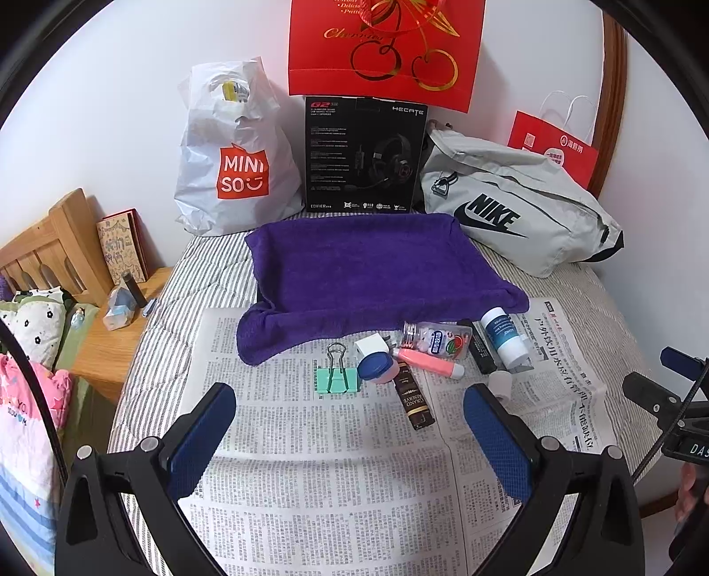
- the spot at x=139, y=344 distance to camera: 0.294 metres
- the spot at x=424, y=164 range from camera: 0.477 metres
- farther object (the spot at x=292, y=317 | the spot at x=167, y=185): The spot at x=167, y=185
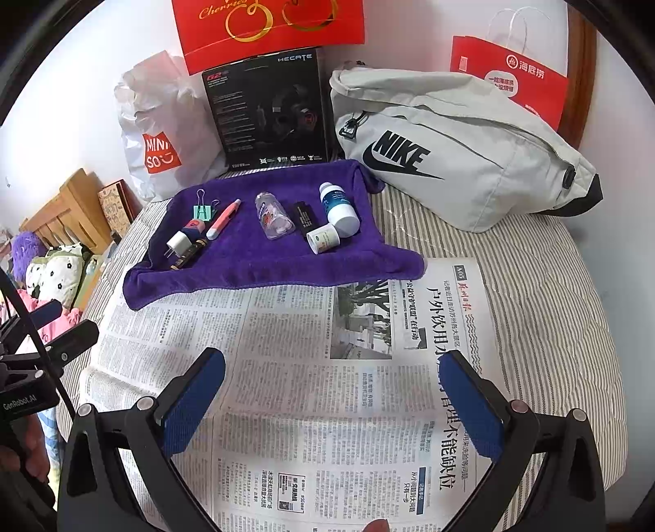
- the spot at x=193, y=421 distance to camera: 0.070 metres
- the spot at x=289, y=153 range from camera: 0.441 metres
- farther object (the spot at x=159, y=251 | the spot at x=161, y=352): The spot at x=159, y=251
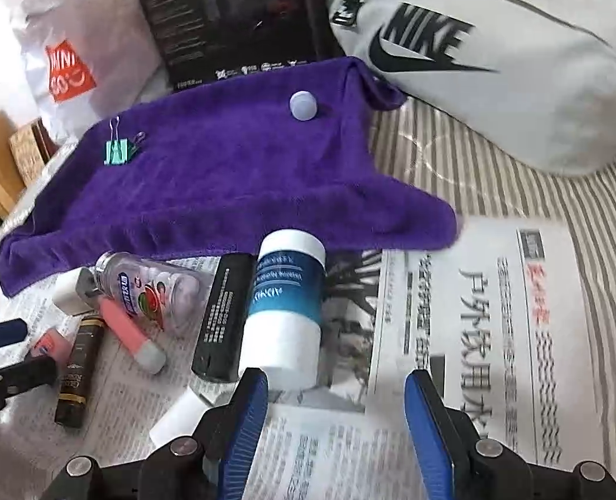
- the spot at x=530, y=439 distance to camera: 0.121 metres
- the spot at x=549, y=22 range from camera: 0.156 metres
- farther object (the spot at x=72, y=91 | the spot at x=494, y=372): The spot at x=72, y=91
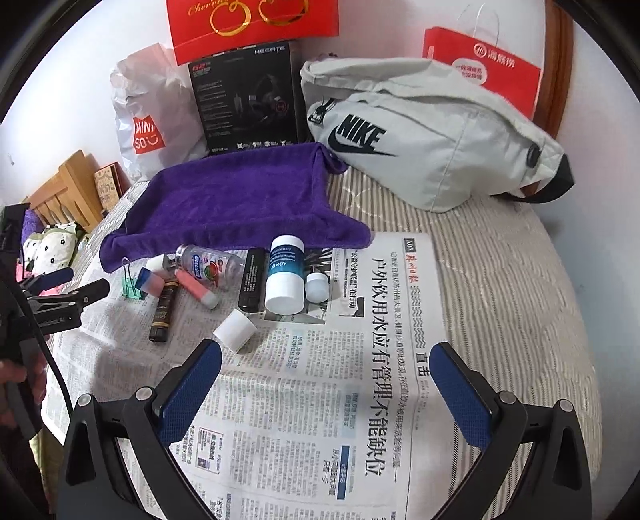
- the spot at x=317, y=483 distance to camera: 0.139 metres
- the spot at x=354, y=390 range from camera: 0.173 metres
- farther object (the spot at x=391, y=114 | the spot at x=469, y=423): The spot at x=391, y=114
